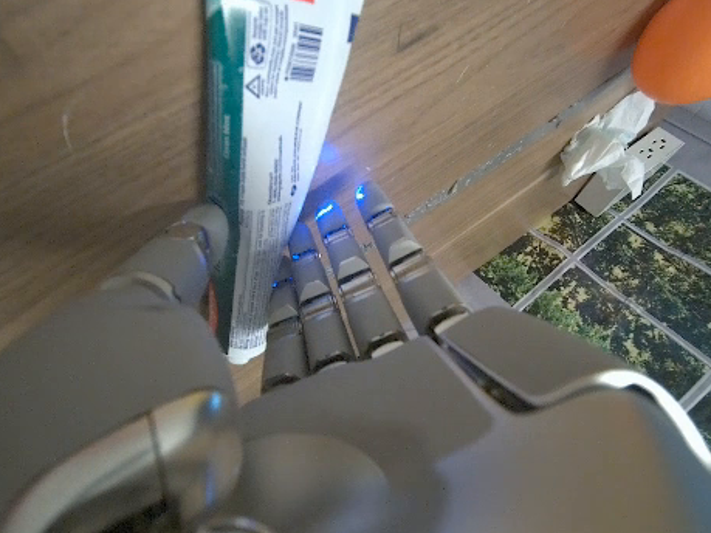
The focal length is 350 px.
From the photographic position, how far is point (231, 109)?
0.353ft

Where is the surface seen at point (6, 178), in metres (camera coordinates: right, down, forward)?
(-0.099, -0.023, 0.090)

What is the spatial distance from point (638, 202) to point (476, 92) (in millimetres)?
574

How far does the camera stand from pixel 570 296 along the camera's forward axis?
0.533 meters

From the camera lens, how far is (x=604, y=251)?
57.2 centimetres

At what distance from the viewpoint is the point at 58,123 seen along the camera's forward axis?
9.0 centimetres

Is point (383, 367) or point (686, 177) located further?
point (686, 177)

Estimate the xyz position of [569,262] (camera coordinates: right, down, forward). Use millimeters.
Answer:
(319, -4, 560)

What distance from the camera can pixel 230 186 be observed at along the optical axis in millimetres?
122

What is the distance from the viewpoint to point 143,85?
98 millimetres

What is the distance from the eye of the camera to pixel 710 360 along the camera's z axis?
0.486 m

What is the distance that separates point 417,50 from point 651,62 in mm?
237

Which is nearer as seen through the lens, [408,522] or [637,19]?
[408,522]

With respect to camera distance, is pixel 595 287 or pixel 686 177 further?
pixel 686 177

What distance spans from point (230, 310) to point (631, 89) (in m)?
0.452

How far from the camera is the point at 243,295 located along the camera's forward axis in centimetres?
14.8

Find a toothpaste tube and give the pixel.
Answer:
[276,132]

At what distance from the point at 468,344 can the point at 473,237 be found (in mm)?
364
